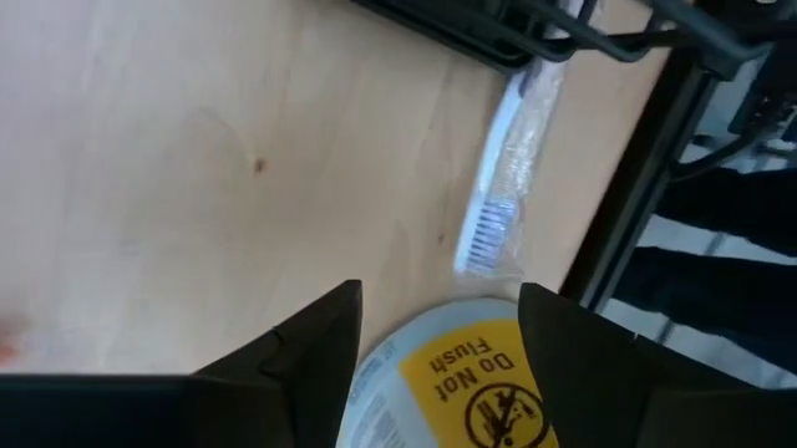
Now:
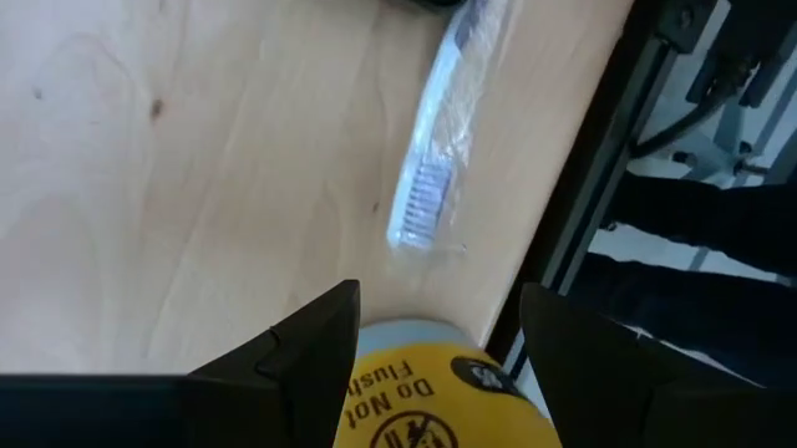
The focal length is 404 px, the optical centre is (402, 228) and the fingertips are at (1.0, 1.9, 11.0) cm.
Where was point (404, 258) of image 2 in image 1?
[469, 283]
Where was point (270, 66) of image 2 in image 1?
[353, 123]
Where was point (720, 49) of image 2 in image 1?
[762, 86]
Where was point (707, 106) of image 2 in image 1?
[749, 139]
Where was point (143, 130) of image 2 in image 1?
[248, 182]
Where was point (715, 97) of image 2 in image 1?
[757, 131]
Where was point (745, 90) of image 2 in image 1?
[788, 125]
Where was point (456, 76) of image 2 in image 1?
[518, 124]
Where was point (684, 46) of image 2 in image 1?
[724, 75]
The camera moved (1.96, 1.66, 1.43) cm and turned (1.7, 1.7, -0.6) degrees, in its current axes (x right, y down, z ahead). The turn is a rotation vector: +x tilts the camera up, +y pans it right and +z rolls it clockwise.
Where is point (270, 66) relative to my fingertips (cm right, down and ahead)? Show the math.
Same point in image 1: (353, 123)
Lens distortion: small
Corrected for the turn = (353, 123) rotated by (-1.7, -1.7, 0.6) degrees = (342, 135)
Parallax in x = 342 - 270 = 72 px
Pixels from centre = 342 - 402 = -60 px
Depth = (focal length × move right - pixels from centre × move ahead) / parallax = (404 × 1.96 - (-60) × 1.43) / 72 = (791.84 - (-85.8)) / 72 = 877.64 / 72 = 12.2 cm
Right of the camera = (x - centre x) × depth / focal length = (270 - 402) × 12.2 / 404 = -4.0 cm
Down from the camera = (y - centre y) × depth / focal length = (66 - 228) × 12.2 / 404 = -4.9 cm
Offset = (right, down, depth) - fingertips = (-4.0, -4.9, 12.2) - (1.0, 1.9, 11.0) = (-5.0, -6.8, 1.2) cm
Is that point where the fingertips would close? no
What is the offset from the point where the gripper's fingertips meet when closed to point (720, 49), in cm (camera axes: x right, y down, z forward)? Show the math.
Same point in image 1: (762, 86)
Lens distortion: small
Corrected for the turn = (762, 86) rotated by (-1.7, -1.7, 0.6) degrees = (739, 106)
Parallax in y = 106 - 49 = 57 px
Pixels from centre = 106 - 228 = -122 px
Depth = (focal length × move down - pixels from centre × move ahead) / parallax = (404 × 1.66 - (-122) × 1.43) / 57 = (670.64 - (-174.46)) / 57 = 845.1 / 57 = 14.8 cm
Right of the camera ≈ 11.8 cm
Down from the camera ≈ -6.7 cm
Offset = (right, down, depth) - fingertips = (11.8, -6.7, 14.8) - (1.0, 1.9, 11.0) = (10.8, -8.6, 3.8) cm
Is that point where the fingertips would close? no
